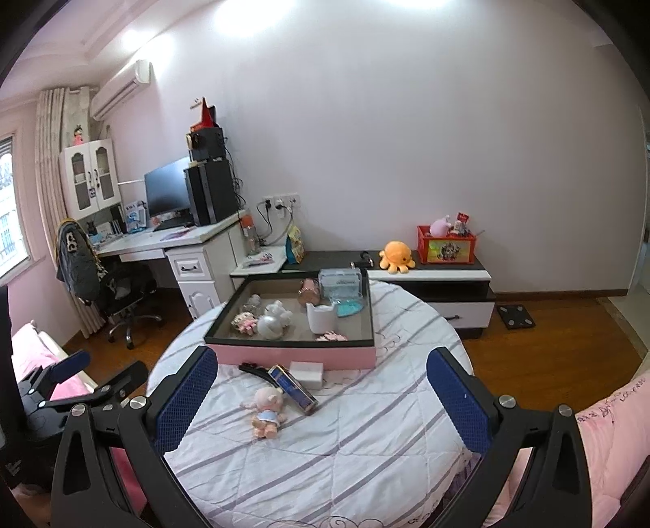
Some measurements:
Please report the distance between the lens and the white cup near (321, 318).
42.9 centimeters
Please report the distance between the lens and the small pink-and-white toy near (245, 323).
46.0 centimeters
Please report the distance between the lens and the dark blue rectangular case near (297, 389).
31.6 centimeters
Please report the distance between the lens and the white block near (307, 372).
35.1 centimeters
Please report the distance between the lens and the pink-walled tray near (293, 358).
37.0 centimeters
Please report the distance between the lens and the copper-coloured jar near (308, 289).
51.8 centimeters
